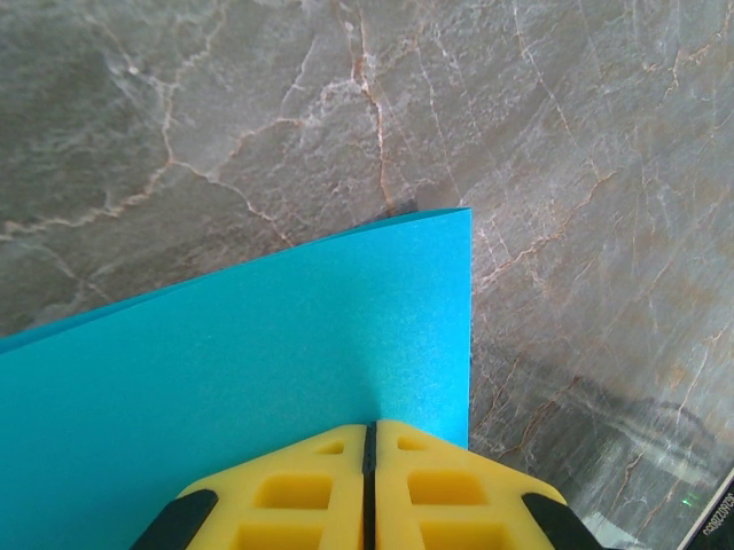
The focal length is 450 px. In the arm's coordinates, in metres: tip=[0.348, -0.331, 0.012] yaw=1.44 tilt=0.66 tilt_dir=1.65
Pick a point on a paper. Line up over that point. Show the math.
Paper: pixel (146, 394)
Going straight down, the gripper lands at: (366, 441)
Gap right in the image ≈ -0.039 m
Gap up in the image ≈ 0.028 m
Image right, in the arm's axes = (cos(yaw), sin(yaw)) = (cos(1.44), sin(1.44)) = (0.130, 0.991)
Image up, in the arm's axes = (-sin(yaw), cos(yaw)) = (-0.991, 0.130)
Move = gap right · image right + gap up · image up = -0.039 · (0.130, 0.991) + 0.028 · (-0.991, 0.130) = (-0.033, -0.035) m
New position = tip + move = (0.348, -0.331) + (-0.033, -0.035) = (0.315, -0.366) m
Distance to move = √((-0.033)² + (-0.035)²) = 0.048 m
Lined up before moving (within 0.02 m)? 0.048 ≥ 0.02, so no
